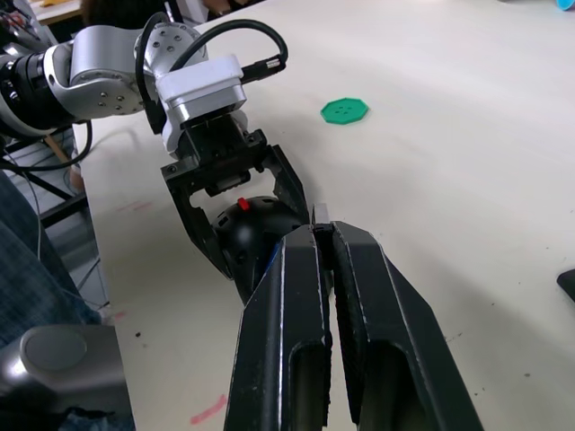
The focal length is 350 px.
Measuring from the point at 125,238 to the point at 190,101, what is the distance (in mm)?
158

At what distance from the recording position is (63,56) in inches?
11.08

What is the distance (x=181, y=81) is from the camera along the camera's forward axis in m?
0.20

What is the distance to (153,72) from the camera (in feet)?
0.84

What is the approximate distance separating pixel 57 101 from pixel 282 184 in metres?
0.20

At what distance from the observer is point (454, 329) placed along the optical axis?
0.19 meters

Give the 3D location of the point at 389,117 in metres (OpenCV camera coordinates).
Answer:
(0.106, -0.097, 0.364)

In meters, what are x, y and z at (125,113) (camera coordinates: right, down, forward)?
(-0.141, -0.085, 0.304)

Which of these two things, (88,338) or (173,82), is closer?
(173,82)

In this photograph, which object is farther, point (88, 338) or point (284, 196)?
point (88, 338)

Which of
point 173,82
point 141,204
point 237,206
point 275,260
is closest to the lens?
point 275,260

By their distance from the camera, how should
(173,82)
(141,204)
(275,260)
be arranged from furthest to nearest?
(141,204) > (173,82) > (275,260)

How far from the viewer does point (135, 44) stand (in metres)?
0.27

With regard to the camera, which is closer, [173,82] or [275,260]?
[275,260]

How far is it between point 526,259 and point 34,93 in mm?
380

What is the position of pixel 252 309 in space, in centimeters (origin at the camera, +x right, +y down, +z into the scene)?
(-0.7, 1.8, 6.6)

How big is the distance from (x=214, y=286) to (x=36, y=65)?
0.23 metres

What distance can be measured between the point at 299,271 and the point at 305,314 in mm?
10

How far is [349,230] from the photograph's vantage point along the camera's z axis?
3.43 inches

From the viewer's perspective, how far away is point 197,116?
0.20 m

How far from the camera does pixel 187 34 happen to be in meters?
0.27

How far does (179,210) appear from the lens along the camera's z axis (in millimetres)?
243

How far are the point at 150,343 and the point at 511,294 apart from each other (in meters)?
0.22
